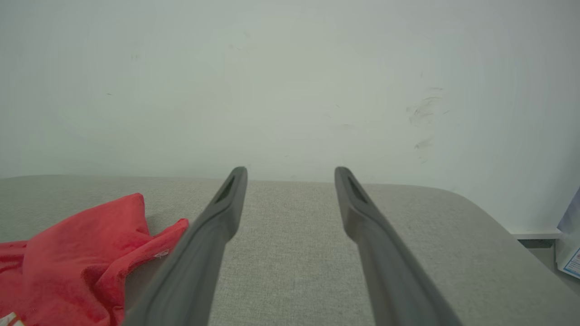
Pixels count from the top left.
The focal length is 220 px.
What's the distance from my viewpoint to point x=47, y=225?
Point x=47, y=225 sits 316 millimetres from the camera.

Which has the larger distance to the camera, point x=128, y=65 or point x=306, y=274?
As for point x=128, y=65 and point x=306, y=274, the farther away is point x=128, y=65.

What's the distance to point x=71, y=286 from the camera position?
The distance between the lens and point x=71, y=286 is 190 millimetres.

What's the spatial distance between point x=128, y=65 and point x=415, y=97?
Straight-line distance, point x=128, y=65 to point x=415, y=97: 752 millimetres.

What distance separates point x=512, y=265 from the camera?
The distance between the camera and point x=512, y=265 comes out to 260 millimetres.

